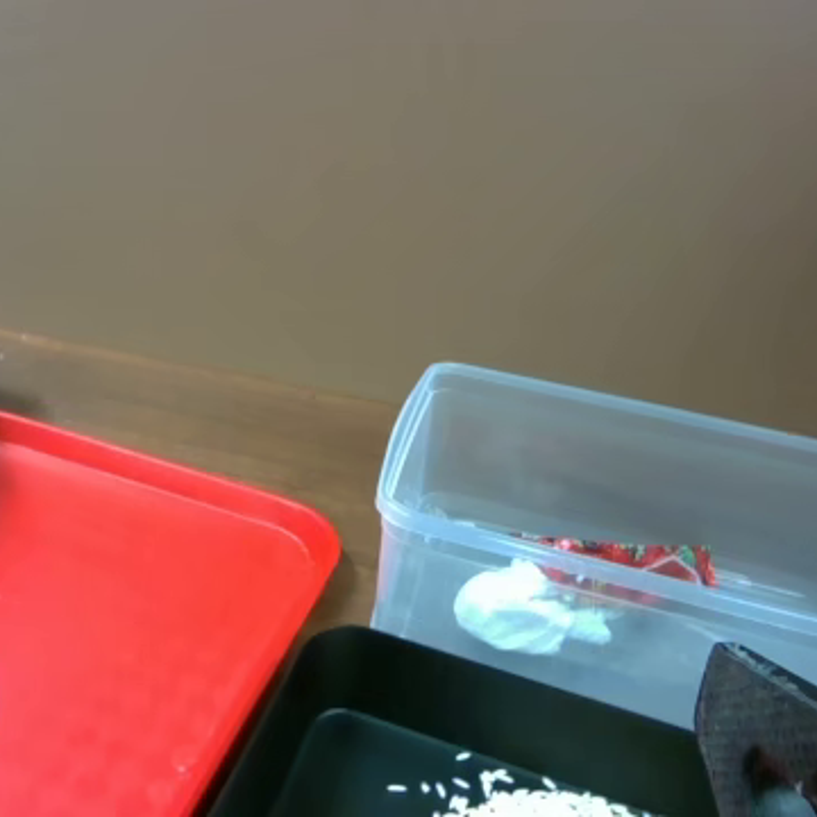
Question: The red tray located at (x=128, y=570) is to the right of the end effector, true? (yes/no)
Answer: no

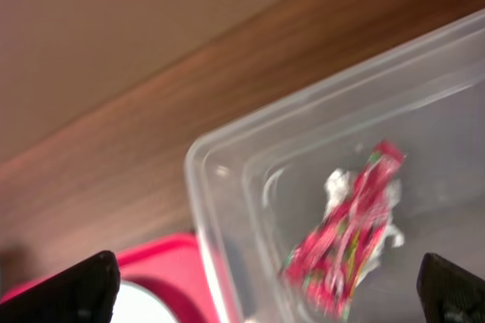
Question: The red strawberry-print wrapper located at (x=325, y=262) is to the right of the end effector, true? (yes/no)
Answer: yes

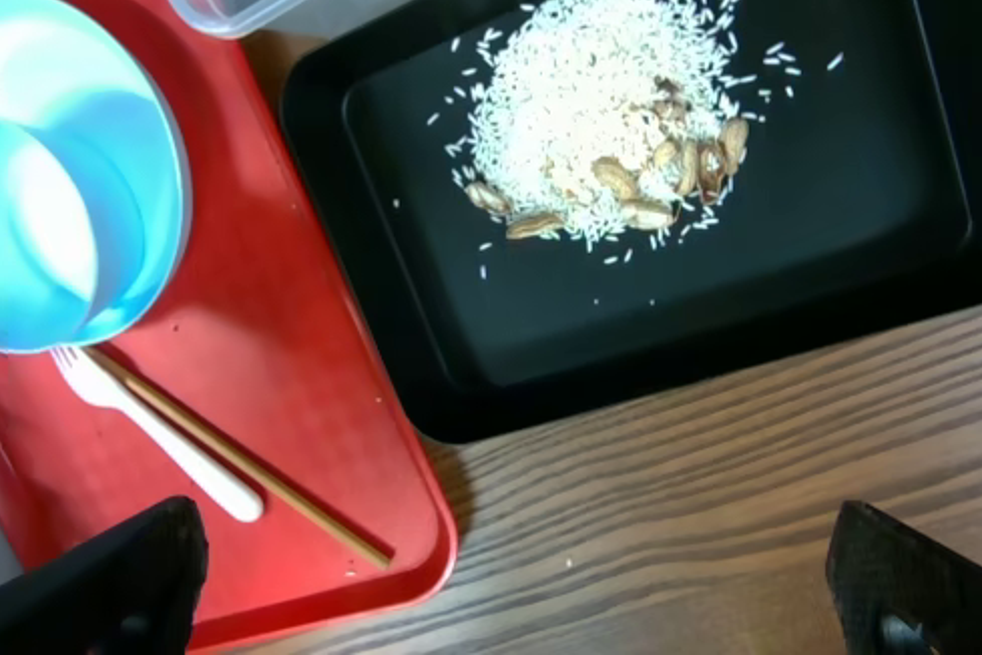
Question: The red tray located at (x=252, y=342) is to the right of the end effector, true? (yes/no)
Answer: no

